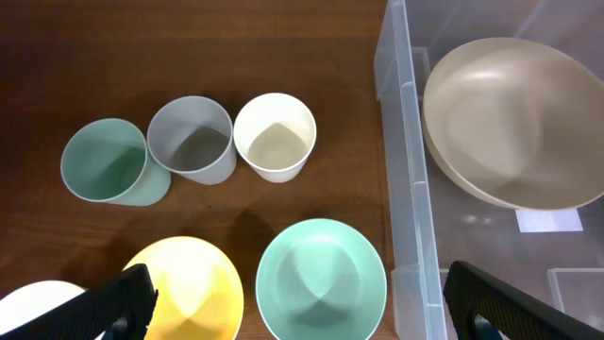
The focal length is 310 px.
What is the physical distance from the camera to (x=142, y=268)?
91 mm

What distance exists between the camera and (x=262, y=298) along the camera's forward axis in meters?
0.29

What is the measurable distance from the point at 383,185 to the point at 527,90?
0.22 m

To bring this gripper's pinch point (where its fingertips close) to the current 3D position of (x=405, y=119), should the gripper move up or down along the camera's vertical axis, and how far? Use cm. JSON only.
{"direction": "up", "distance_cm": 7.3}

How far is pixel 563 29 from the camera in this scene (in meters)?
0.34

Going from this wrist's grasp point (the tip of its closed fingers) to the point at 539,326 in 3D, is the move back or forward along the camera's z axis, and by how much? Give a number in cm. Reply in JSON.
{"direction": "back", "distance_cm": 3.5}

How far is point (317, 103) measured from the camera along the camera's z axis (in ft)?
1.27

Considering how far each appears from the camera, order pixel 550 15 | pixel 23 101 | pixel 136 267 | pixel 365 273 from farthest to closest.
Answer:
1. pixel 23 101
2. pixel 550 15
3. pixel 365 273
4. pixel 136 267

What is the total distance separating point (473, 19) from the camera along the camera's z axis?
33.9cm

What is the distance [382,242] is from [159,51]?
0.37m

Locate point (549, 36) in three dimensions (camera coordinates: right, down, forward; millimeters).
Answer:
(294, -160, 361)

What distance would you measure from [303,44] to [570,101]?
32.0 centimetres

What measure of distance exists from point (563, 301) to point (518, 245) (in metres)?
0.07

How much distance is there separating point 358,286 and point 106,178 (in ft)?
0.94

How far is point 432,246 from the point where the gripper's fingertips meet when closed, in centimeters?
13.9

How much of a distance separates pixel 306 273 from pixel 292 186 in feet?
0.32

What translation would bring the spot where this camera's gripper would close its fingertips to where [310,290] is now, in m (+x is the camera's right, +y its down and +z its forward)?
(0.009, 0.092, 0.225)

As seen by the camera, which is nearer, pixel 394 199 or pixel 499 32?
pixel 394 199

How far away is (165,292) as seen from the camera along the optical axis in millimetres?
315

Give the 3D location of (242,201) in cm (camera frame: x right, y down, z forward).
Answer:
(-6.9, 3.5, 34.7)

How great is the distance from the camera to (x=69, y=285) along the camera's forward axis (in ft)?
0.91

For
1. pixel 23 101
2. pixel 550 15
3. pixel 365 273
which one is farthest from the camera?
pixel 23 101

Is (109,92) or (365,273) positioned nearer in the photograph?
(365,273)

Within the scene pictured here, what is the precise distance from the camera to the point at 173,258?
1.015 ft

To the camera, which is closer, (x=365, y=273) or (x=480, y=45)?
(x=365, y=273)

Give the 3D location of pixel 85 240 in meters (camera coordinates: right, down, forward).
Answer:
(-0.237, 0.076, 0.330)

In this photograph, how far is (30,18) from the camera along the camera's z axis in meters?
0.42
